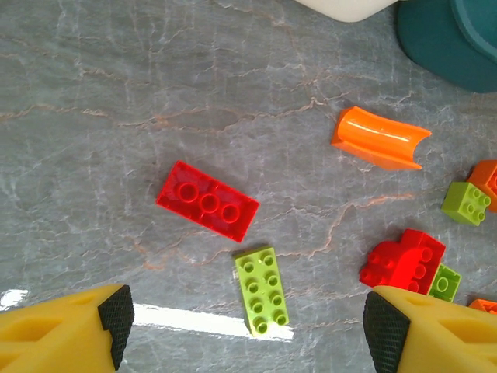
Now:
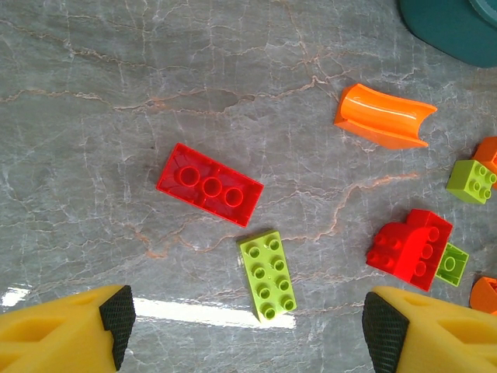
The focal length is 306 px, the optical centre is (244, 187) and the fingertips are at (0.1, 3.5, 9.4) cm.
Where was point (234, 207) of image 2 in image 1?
[231, 223]
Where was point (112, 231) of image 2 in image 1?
[112, 243]
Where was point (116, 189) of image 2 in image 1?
[117, 202]
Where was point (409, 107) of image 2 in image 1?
[404, 130]
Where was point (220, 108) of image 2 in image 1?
[221, 126]
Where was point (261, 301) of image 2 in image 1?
[254, 316]
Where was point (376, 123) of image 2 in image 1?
[371, 145]
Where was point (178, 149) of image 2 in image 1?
[178, 165]
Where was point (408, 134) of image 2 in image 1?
[402, 157]
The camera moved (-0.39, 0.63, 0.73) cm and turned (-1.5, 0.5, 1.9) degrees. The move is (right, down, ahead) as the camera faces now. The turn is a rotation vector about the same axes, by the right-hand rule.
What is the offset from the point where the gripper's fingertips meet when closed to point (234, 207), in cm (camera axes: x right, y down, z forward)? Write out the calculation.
Match in image 1: (231, 223)
Lens distortion: small
Without the rotation = (231, 223) rotated by (1.5, -0.5, -1.9) degrees = (229, 215)
Disparity in y = 215 - 207 = 8 px, too small to triangulate
Depth: about 20.4 cm
Right of the camera = (x - centre x) * depth / focal length = (234 - 244) * 20.4 / 306 = -0.7 cm
Down from the camera = (y - centre y) * depth / focal length = (207 - 187) * 20.4 / 306 = 1.3 cm
From the fingertips = (right, down, depth) - fingertips = (-0.7, 1.3, 20.4) - (0.1, 3.5, 9.4) = (-0.8, -2.2, 11.0) cm
Between the fingers? no
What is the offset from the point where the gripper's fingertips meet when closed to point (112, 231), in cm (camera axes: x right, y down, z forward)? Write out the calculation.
Match in image 1: (112, 243)
Lens distortion: small
Without the rotation = (112, 243) rotated by (1.5, -0.5, -1.9) degrees = (111, 239)
Disparity in y = 239 - 231 = 8 px, too small to triangulate
Depth: about 19.8 cm
Right of the camera = (x - centre x) * depth / focal length = (112 - 244) * 19.8 / 306 = -8.5 cm
Down from the camera = (y - centre y) * depth / focal length = (231 - 187) * 19.8 / 306 = 2.8 cm
From the fingertips = (right, down, depth) - fingertips = (-8.5, 2.8, 19.8) - (0.1, 3.5, 9.4) = (-8.6, -0.7, 10.4) cm
Between the fingers? no
